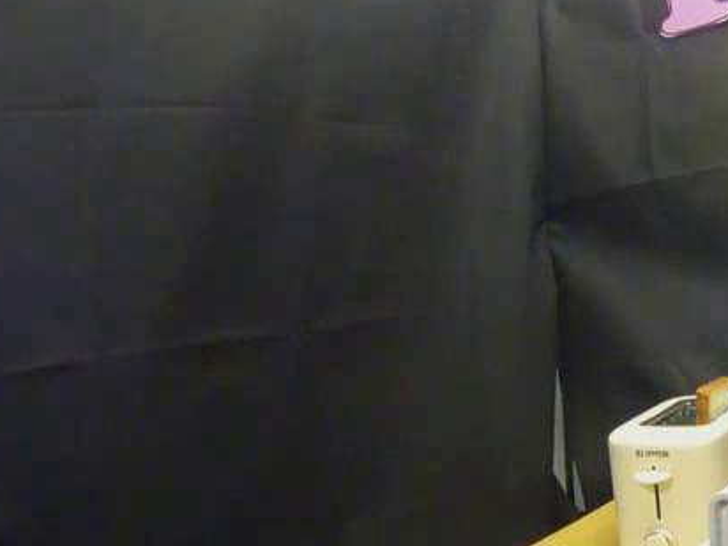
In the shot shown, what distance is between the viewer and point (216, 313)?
780 millimetres

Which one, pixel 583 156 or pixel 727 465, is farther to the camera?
pixel 583 156

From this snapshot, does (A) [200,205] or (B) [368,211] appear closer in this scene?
(A) [200,205]

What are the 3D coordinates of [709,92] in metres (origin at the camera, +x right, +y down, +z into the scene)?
(0.552, -0.387, 0.837)

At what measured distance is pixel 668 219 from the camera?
0.886 meters

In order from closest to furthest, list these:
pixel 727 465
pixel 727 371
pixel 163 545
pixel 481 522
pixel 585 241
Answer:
1. pixel 727 465
2. pixel 163 545
3. pixel 727 371
4. pixel 481 522
5. pixel 585 241

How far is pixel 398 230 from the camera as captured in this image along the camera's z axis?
931 mm

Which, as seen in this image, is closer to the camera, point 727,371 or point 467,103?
point 727,371

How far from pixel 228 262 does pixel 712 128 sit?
0.800 metres

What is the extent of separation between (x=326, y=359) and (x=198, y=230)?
0.915 ft

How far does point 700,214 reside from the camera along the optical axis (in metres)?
0.835

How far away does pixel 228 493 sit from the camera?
735 mm

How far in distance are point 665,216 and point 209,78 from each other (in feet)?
2.617

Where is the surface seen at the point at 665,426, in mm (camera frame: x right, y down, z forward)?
(297, 179, 505)

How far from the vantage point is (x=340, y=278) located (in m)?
0.872

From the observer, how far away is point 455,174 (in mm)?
999

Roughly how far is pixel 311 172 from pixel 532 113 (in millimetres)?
505

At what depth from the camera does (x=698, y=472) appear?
0.415 meters

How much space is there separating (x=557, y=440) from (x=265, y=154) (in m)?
0.792

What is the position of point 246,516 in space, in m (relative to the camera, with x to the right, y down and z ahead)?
(-0.194, 0.358, 0.737)

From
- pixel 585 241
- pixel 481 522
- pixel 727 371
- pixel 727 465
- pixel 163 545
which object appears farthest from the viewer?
pixel 585 241

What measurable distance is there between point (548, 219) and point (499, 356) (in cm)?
33.3

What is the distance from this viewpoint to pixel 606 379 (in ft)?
3.171
